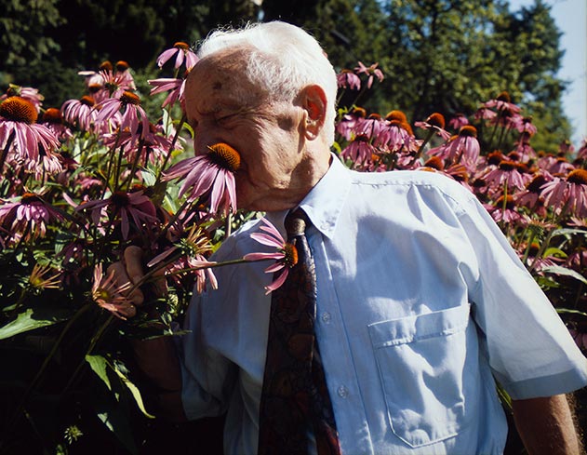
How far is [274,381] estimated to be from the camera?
1.28m

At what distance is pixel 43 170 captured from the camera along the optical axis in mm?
1899

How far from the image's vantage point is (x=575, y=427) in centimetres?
134

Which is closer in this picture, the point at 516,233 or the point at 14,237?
the point at 14,237

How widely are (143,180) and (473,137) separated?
1484mm

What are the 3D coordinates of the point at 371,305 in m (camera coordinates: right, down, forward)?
(0.17, 0.17, 1.29)

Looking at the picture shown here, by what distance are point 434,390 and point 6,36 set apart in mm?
14900

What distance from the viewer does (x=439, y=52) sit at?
19.3 m

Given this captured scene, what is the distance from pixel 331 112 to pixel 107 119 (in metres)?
0.64

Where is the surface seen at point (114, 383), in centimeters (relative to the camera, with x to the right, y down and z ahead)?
(-37, 33, 122)

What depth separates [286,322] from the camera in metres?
1.31

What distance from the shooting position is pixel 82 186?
2.13m

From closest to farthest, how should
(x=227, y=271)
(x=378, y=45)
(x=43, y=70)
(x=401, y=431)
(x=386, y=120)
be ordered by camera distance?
(x=401, y=431) → (x=227, y=271) → (x=386, y=120) → (x=43, y=70) → (x=378, y=45)

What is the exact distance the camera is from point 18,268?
143cm

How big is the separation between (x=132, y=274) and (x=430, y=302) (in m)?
0.64

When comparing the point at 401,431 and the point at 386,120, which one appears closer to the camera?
the point at 401,431

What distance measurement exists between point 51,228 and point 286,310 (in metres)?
0.91

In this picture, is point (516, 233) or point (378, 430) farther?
point (516, 233)

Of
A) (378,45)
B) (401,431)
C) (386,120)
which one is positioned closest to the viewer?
(401,431)

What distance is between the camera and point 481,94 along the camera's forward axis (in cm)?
1839

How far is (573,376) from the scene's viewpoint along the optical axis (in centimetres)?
123

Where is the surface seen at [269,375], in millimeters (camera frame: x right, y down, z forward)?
(-53, 327, 1293)

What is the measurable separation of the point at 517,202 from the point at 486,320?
3.91 feet
